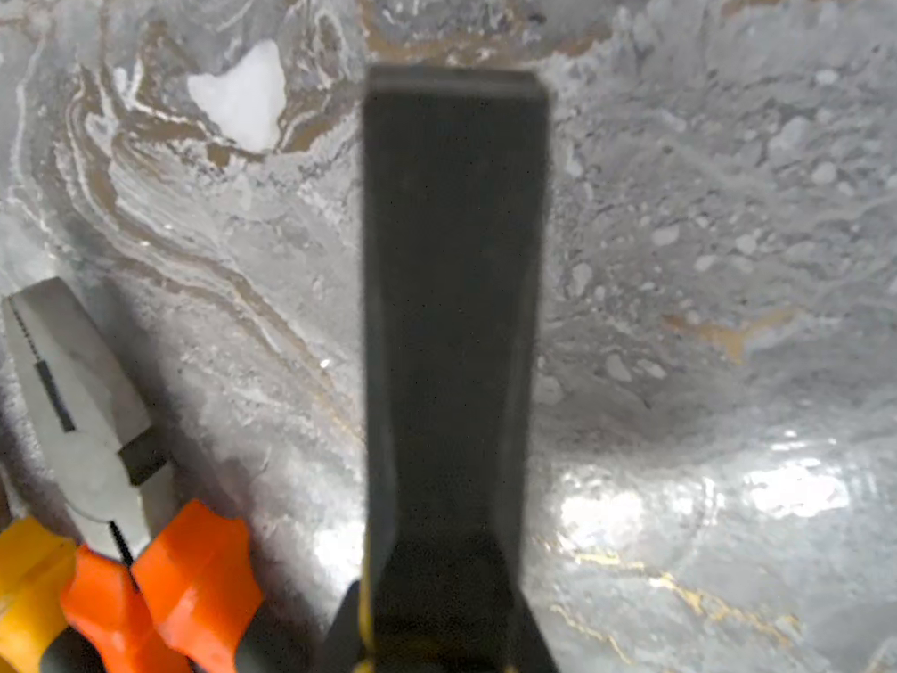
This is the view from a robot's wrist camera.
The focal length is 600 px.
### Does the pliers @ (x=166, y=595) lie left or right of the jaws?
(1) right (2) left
2

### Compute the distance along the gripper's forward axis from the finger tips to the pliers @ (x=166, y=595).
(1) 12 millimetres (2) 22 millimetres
2

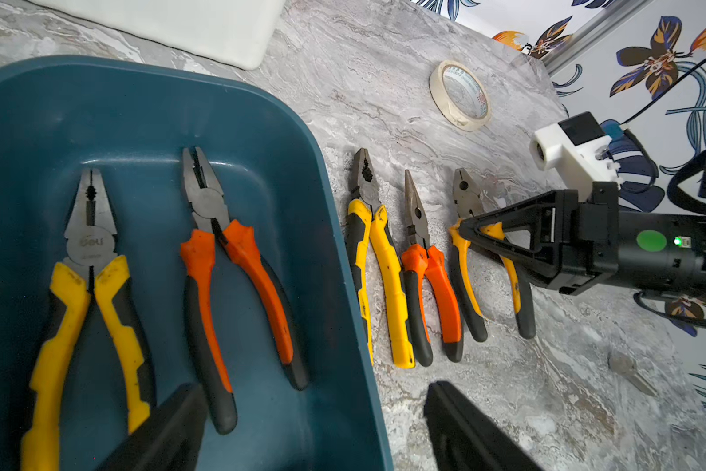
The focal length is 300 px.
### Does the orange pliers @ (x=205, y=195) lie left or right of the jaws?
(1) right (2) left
2

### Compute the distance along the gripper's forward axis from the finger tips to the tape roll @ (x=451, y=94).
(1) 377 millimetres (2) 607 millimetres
1

